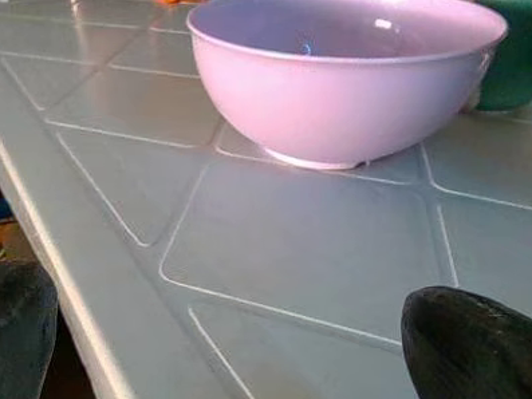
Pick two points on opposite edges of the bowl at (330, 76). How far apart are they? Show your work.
Actual size ≈ 12.4 cm
Opposite edges: (200, 76), (481, 76)
Size in the image = 481 - 200 = 281 px
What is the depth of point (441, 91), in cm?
22.2
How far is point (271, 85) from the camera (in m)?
0.23
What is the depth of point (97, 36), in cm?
47.7
